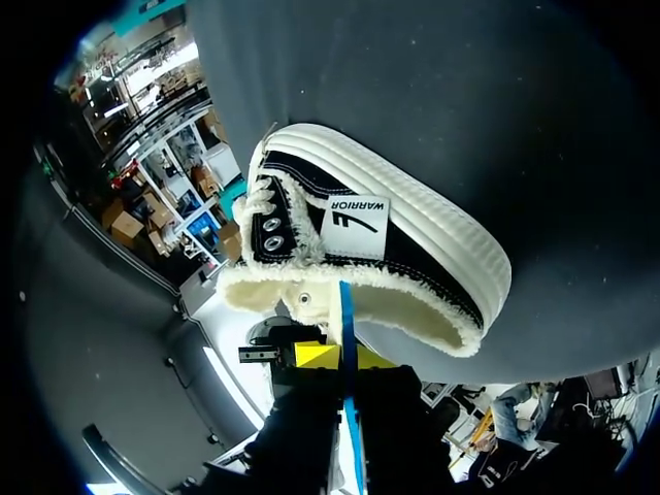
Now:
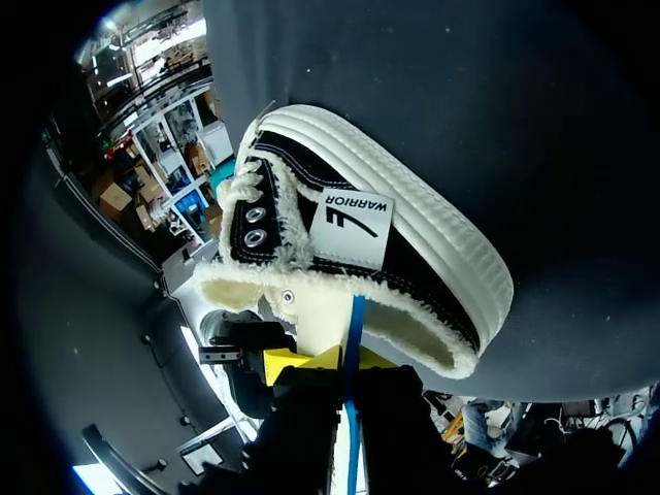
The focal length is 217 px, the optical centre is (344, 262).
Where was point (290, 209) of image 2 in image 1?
[301, 217]
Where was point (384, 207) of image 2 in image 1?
[381, 206]
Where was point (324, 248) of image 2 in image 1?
[333, 246]
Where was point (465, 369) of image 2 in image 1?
[472, 344]
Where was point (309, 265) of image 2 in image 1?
[322, 260]
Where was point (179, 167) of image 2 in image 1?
[188, 191]
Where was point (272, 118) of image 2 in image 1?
[276, 138]
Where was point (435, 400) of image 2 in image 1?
[464, 399]
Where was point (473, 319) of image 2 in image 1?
[472, 294]
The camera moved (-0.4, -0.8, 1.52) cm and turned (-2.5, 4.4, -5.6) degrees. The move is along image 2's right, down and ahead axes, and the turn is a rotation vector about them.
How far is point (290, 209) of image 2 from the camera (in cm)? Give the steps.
In image 1: (301, 217)
Lens distortion: small
Without the rotation = (301, 217) rotated by (2.5, -4.4, 5.6) degrees = (288, 201)
Shift in y = 201 - 209 = -8 px, too small to triangulate
Depth: about 10.4 cm
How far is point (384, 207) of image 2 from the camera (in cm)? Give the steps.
In image 1: (381, 206)
Lens distortion: small
Without the rotation = (381, 206) rotated by (2.5, -4.4, 5.6) degrees = (370, 200)
Shift in x = 370 - 384 = -14 px
Pixels from centre = 370 - 344 = 26 px
Depth = (focal length * move right - pixels from centre * move ahead) / shift = (217 * (-0.4) - 26 * 1.52) / (-14) = (-86.8 - 39.52) / (-14) = -126.32 / (-14) = 9.0 cm
